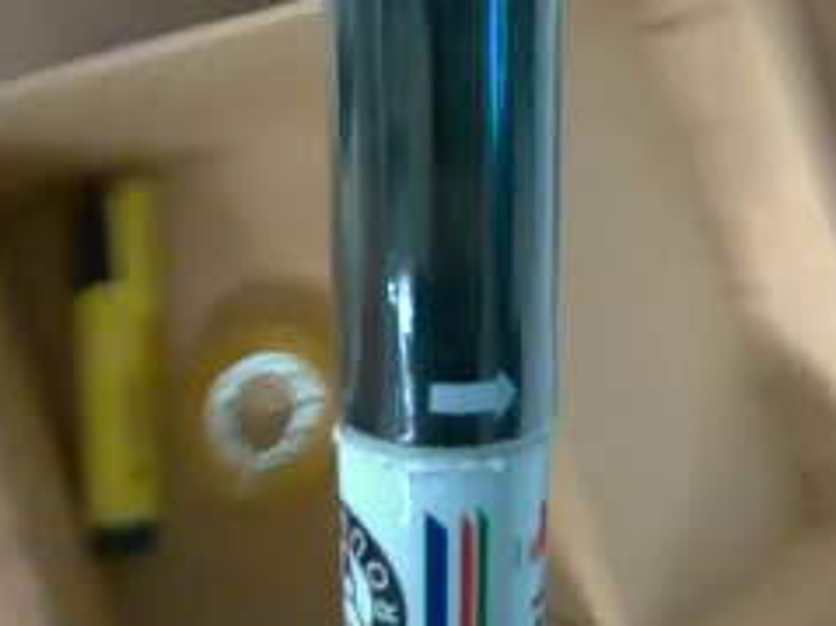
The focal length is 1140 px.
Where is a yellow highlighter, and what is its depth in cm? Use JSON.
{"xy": [120, 302], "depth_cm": 36.2}
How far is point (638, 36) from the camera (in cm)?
40.4
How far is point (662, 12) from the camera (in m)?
0.407
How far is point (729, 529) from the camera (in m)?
0.393
